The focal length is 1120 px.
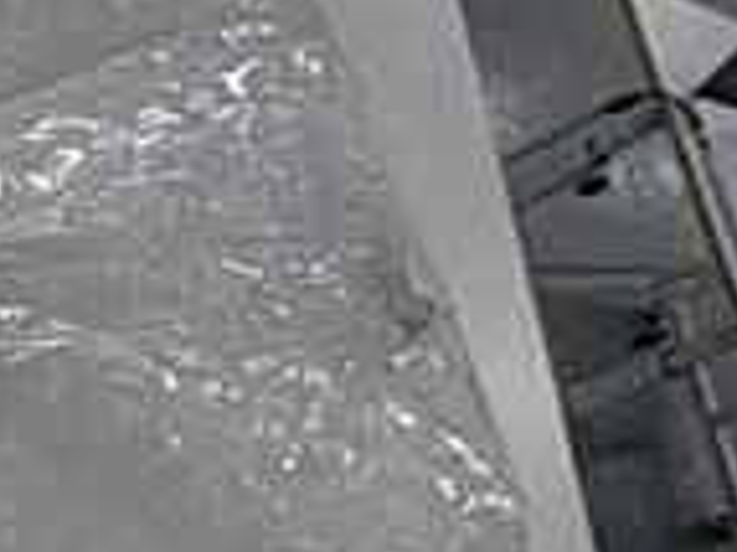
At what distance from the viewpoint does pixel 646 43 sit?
115.3 centimetres

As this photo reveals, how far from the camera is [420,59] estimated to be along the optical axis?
0.633 metres

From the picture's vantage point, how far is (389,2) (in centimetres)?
63.2

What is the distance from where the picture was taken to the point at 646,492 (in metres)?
2.155

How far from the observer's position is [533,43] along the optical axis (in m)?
2.480

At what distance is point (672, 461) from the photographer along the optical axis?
7.439 feet

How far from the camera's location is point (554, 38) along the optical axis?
2.547m

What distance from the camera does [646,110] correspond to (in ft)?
4.103
